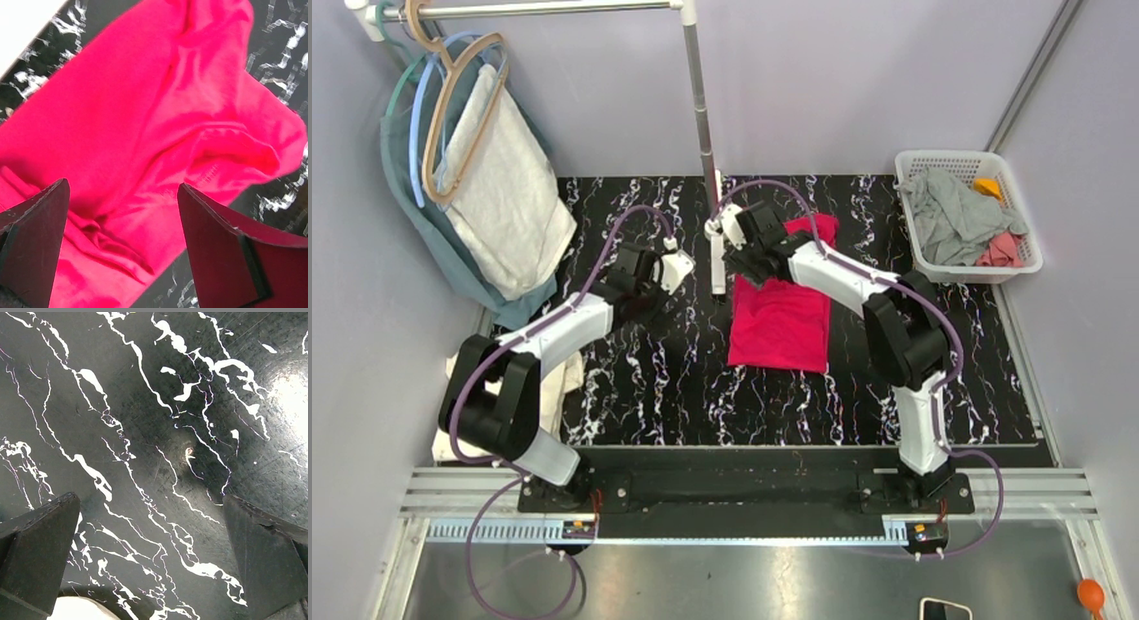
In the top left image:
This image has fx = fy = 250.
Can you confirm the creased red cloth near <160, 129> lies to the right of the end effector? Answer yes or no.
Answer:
yes
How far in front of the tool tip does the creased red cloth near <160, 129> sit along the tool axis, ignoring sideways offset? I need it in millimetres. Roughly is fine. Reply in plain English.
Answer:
For the fingertips to be even with the creased red cloth near <160, 129>, the arm must advance 74 millimeters.
